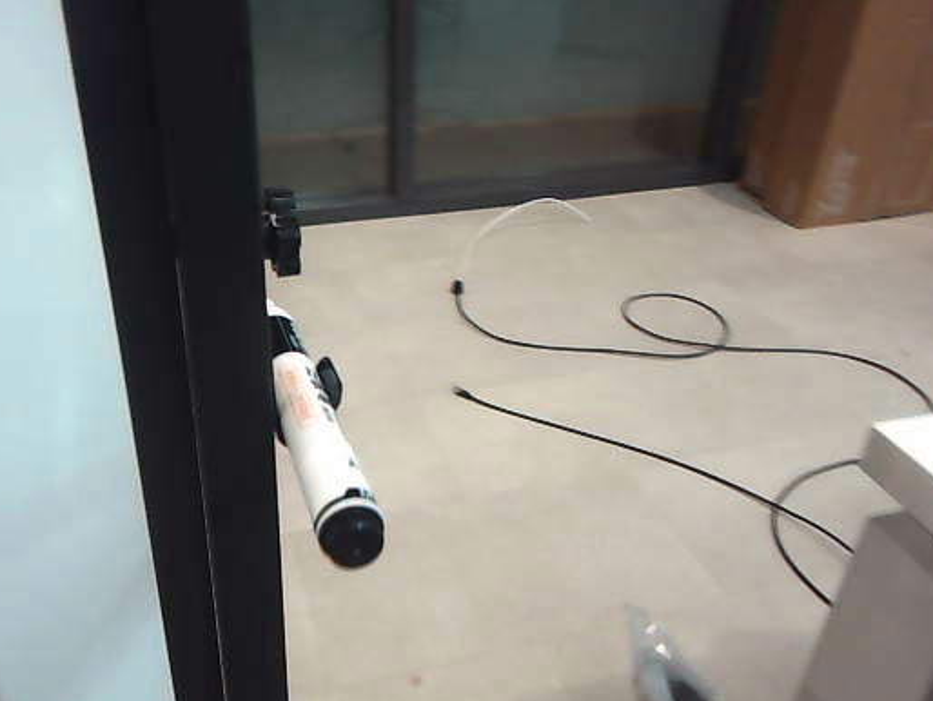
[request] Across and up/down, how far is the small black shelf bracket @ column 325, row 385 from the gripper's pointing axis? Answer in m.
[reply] 0.012 meters left / 0.052 meters down
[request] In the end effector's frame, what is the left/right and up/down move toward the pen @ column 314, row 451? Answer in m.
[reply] 0.011 meters left / 0.047 meters down
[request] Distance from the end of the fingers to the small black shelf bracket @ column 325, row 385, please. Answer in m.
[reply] roughly 0.143 meters
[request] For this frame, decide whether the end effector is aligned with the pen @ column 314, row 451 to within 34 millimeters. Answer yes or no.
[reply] no
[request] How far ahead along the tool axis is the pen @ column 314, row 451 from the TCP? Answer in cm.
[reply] roughly 9.6 centimeters
